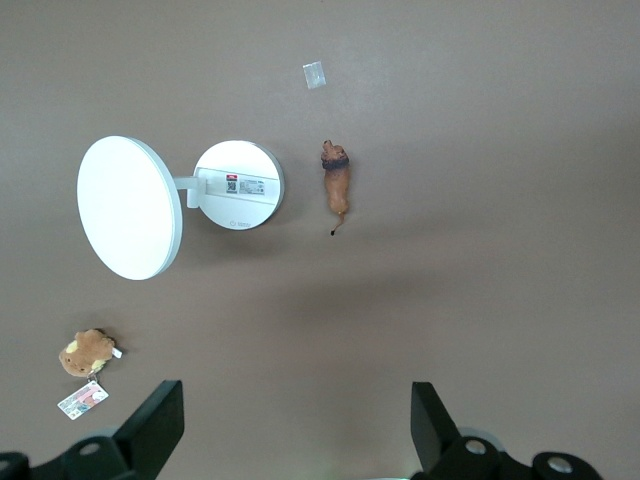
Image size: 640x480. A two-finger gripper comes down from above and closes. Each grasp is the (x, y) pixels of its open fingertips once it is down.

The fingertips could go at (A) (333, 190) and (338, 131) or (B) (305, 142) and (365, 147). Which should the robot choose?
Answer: B

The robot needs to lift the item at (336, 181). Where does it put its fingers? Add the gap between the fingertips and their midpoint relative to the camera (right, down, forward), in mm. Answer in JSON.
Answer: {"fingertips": [[314, 159], [354, 172]], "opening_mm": 52, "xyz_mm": [14, -97, 480]}

